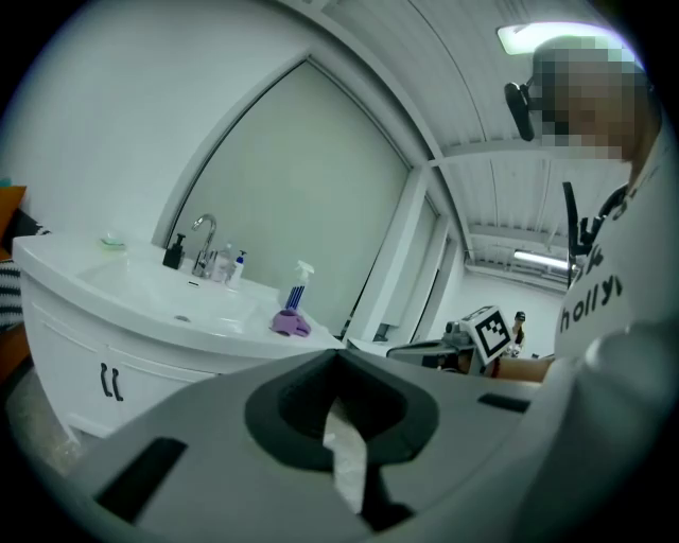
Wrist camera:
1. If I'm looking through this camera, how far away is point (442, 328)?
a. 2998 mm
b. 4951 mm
a.
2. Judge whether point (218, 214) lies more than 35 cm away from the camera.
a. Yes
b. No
a.
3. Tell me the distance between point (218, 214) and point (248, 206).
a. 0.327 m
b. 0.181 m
b.
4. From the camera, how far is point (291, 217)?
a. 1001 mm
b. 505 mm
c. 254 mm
a.
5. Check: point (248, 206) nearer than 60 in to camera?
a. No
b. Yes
b.
